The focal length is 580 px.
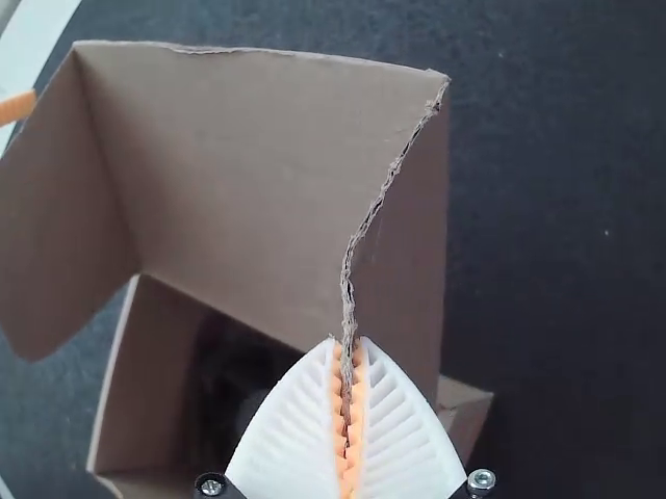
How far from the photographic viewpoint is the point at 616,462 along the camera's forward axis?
0.806ft

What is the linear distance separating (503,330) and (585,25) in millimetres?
192

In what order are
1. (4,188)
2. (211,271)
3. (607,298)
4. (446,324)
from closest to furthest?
(4,188)
(211,271)
(607,298)
(446,324)

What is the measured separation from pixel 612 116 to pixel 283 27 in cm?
24.1

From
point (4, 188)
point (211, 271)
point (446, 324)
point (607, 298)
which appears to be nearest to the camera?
point (4, 188)

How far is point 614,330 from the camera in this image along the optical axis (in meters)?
0.260

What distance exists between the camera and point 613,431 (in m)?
0.250

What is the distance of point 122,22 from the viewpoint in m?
0.485

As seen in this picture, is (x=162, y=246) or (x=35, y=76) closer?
(x=162, y=246)

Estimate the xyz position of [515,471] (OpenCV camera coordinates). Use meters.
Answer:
(0.091, 0.110, 0.269)

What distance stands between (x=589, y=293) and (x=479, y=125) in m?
0.114

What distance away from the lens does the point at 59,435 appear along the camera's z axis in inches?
16.71

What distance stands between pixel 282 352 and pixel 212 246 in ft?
0.368

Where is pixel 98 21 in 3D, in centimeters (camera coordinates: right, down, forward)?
(-26.0, -25.8, 50.9)

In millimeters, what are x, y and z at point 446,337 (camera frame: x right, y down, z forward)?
(56, 40, 299)

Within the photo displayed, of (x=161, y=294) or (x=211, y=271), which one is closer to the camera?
(x=211, y=271)

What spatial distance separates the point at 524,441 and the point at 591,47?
0.228 metres

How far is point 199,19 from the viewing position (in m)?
0.431

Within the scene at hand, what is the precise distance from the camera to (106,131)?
211mm

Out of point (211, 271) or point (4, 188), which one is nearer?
point (4, 188)

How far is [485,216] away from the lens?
0.988 ft

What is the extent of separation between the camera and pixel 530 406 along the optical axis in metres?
0.273

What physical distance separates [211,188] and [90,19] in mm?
459
